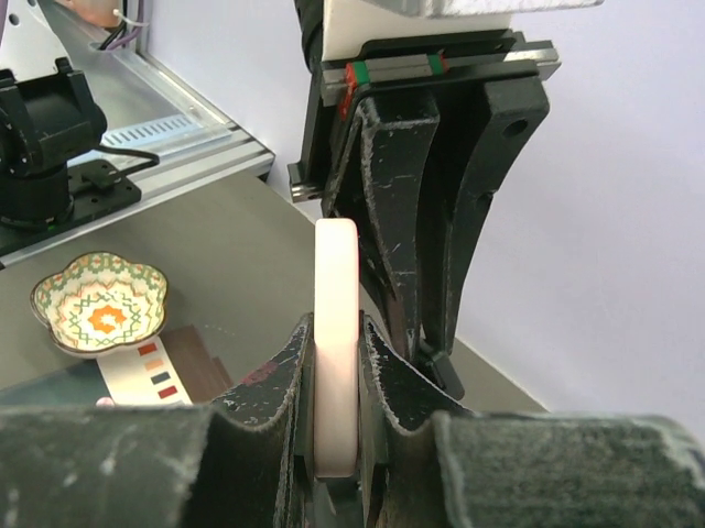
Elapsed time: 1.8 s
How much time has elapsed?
The elapsed time is 1.8 s.
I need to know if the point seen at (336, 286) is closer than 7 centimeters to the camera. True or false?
false
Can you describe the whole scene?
A dark gripper in the foreground holds a pale pink bar upright, and another black gripper-like device reaches in from above. Behind them, a scalloped bowl with a colourful pattern sits on a grey table beside a card with coloured patches. Metal rails and black machinery are at the upper left, against a pale wall.
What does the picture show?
It shows a close view of a gripper pinching a pale pink bar over a grey work table, with more black machinery and a decorated bowl in view.
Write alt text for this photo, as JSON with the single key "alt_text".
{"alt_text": "Black gripper jaws holding a pale pink, rounded bar, with a patterned bowl on a grey table behind"}
